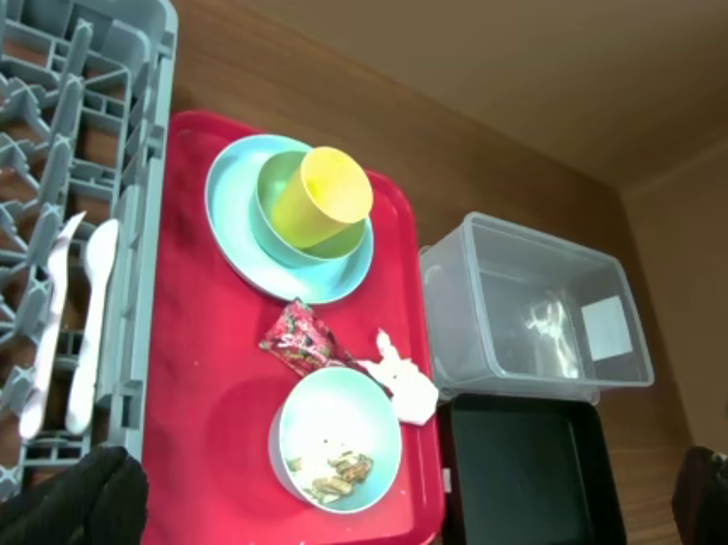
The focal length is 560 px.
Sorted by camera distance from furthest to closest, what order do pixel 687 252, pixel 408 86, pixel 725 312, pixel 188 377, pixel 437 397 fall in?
1. pixel 687 252
2. pixel 725 312
3. pixel 408 86
4. pixel 437 397
5. pixel 188 377

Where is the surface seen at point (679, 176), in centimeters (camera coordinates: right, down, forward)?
(57.9, -17.7, 97.0)

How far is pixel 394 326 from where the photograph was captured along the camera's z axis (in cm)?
59.8

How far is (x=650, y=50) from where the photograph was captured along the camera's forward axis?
739 mm

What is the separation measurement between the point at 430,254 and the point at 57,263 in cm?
36.9

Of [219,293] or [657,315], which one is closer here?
[219,293]

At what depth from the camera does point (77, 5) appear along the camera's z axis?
0.465 m

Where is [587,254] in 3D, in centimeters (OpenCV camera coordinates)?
(29.6, -2.4, 71.2)

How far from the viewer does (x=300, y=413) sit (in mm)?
484

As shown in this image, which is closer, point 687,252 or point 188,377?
point 188,377

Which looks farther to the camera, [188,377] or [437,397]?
[437,397]

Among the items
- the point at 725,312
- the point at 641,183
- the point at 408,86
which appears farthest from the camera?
the point at 641,183

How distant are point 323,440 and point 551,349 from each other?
395mm

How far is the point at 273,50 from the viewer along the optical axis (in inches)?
25.89

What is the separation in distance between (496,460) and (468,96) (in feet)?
1.687

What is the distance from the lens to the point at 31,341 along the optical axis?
39.8 centimetres

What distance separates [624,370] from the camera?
703mm

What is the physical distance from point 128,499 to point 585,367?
744mm

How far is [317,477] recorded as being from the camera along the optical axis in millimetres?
466

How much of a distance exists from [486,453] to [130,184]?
0.447m

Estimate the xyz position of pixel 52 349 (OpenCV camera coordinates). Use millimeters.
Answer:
(-201, 50, 373)

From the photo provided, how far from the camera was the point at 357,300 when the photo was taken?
1.910 feet

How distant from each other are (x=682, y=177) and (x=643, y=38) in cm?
35.2
